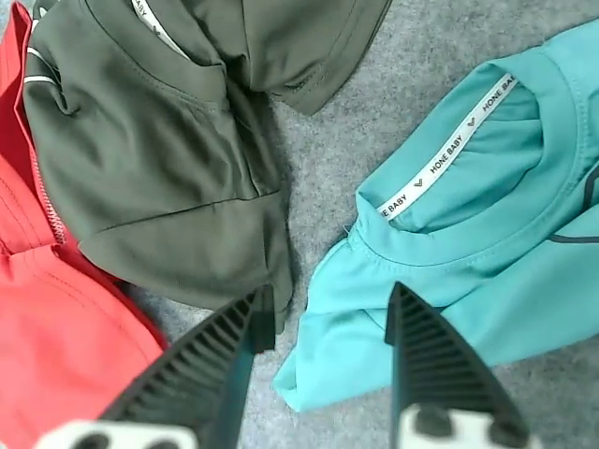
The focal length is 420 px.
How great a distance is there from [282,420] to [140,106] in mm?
206

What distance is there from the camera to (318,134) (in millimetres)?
257

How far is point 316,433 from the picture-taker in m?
0.27

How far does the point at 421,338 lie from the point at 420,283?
0.499 ft

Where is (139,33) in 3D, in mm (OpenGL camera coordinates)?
(-82, 100, -220)

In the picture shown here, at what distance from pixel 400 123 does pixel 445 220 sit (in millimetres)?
63

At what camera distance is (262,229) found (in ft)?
0.79

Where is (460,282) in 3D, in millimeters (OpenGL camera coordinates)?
(95, -33, -247)

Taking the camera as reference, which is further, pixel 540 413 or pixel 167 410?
pixel 540 413

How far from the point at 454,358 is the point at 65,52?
0.24m

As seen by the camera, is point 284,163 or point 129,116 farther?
point 284,163

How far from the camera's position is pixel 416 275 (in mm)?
248

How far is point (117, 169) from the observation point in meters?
0.23

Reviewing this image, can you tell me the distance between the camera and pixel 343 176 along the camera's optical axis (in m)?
0.26

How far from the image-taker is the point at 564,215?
0.781ft

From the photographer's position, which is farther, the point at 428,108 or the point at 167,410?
the point at 428,108

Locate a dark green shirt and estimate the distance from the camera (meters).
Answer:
(158, 158), 0.230 meters

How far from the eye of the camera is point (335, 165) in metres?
0.26
